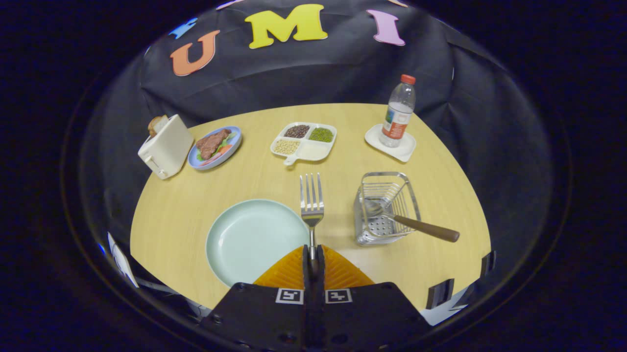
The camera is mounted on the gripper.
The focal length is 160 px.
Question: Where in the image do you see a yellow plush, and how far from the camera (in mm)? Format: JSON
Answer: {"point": null, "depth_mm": null}

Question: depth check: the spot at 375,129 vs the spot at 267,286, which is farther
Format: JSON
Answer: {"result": "spot at 375,129"}

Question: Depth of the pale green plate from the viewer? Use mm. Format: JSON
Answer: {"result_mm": 241}

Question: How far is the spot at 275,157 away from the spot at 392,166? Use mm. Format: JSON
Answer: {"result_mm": 289}

